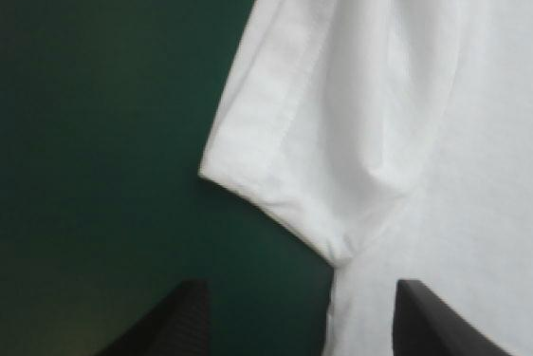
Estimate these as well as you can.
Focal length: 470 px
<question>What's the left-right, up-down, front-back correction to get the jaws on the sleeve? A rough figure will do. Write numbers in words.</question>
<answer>one centimetre to the right, three centimetres up and seven centimetres forward</answer>
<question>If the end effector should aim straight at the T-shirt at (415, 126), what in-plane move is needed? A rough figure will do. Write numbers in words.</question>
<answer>four centimetres to the right and three centimetres up</answer>
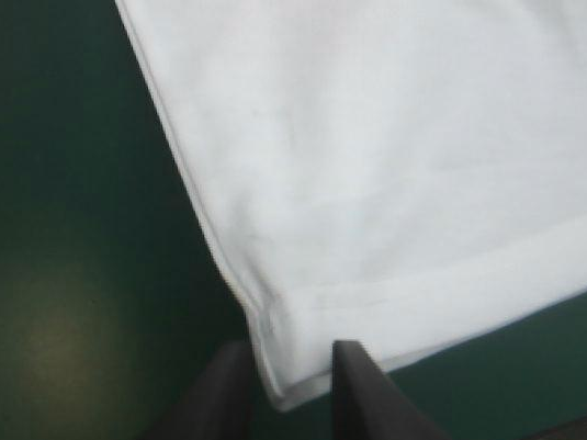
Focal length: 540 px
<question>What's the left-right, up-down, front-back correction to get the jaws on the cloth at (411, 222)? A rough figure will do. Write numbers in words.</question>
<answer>four centimetres to the right, one centimetre up and seven centimetres forward</answer>
